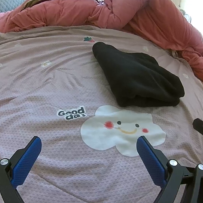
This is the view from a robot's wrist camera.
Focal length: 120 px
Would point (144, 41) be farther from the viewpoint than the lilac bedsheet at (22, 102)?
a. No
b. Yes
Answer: b
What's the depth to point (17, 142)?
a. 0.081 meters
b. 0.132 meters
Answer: b
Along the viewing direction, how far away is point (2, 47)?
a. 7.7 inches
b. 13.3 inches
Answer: b
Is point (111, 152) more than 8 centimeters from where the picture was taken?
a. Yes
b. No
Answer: a
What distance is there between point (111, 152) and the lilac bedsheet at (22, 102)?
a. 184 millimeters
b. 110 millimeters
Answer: a
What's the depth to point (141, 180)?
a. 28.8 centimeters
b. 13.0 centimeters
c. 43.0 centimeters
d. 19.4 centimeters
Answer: b
